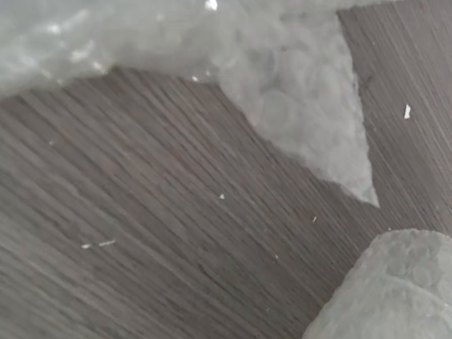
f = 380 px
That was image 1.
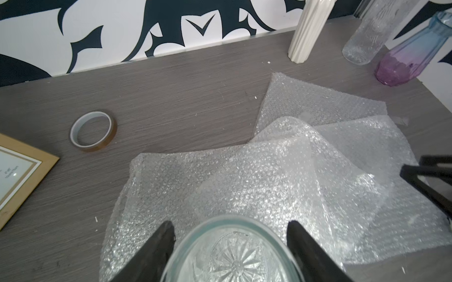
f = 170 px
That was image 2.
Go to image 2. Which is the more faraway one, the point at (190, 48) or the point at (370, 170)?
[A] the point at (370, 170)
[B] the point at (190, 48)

[B] the point at (190, 48)

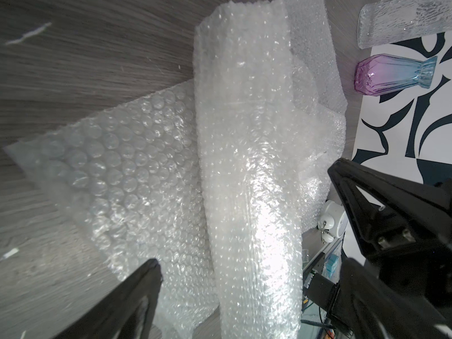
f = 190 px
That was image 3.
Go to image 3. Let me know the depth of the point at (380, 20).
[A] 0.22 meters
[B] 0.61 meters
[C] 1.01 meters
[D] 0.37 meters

[D] 0.37 meters

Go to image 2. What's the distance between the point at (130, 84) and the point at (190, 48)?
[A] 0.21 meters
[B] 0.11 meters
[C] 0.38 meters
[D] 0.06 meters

[A] 0.21 meters

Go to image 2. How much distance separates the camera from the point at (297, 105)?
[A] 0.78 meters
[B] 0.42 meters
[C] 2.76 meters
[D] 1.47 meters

[B] 0.42 meters

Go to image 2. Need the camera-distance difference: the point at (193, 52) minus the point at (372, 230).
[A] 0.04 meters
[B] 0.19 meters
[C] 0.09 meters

[B] 0.19 meters

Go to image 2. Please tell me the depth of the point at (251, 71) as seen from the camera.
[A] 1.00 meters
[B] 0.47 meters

[B] 0.47 meters

